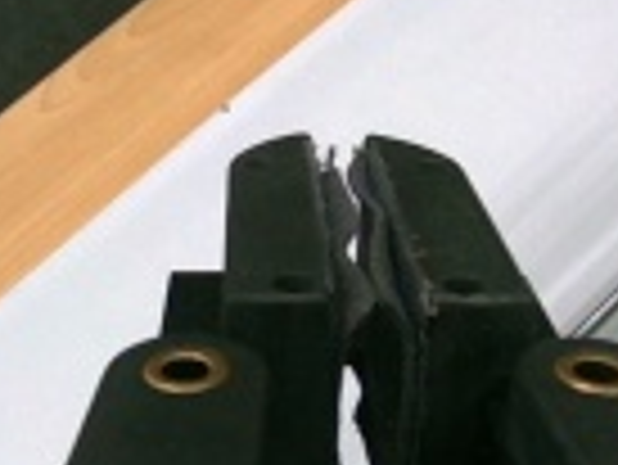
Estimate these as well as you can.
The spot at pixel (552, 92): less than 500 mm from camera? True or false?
true

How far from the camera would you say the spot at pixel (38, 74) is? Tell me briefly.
About 1477 mm.

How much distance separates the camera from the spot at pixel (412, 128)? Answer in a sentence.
The spot at pixel (412, 128) sits about 308 mm away.

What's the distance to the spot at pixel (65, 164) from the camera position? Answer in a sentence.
It's 369 mm away.

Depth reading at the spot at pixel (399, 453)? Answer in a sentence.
It's about 87 mm away.

